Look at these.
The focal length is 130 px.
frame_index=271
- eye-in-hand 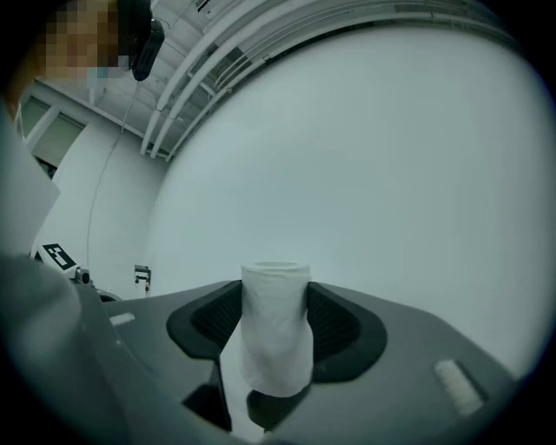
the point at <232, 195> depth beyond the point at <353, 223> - 13 cm.
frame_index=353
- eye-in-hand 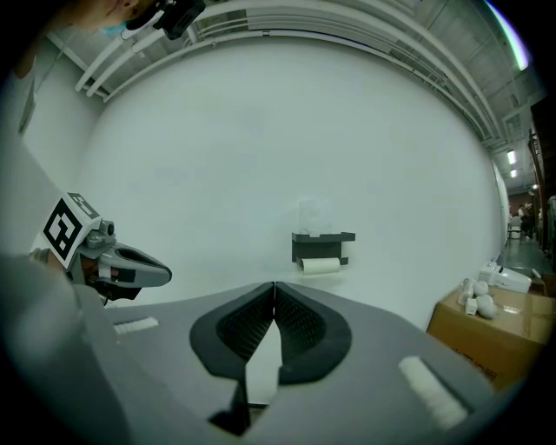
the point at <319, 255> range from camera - 38 cm.
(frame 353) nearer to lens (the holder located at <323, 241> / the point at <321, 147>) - The holder located at <323, 241>.
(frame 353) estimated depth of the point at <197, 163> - 41 cm.
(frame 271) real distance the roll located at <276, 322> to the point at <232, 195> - 23 cm.
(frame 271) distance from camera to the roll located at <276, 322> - 8 cm.
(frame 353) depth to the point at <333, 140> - 41 cm.
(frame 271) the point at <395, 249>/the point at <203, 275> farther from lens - The point at <203, 275>.
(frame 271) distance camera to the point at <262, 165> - 22 cm.
